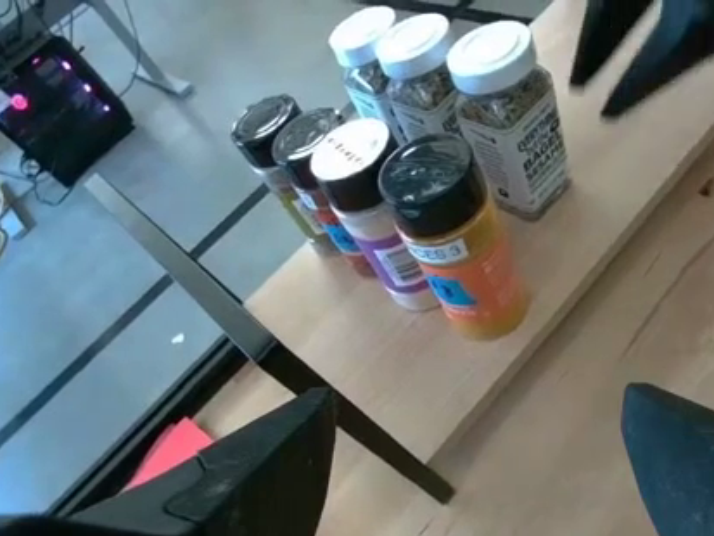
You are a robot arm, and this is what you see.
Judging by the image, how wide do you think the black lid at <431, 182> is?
Approximately 4 centimetres.

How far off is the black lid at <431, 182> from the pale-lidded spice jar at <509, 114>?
Around 8 centimetres.

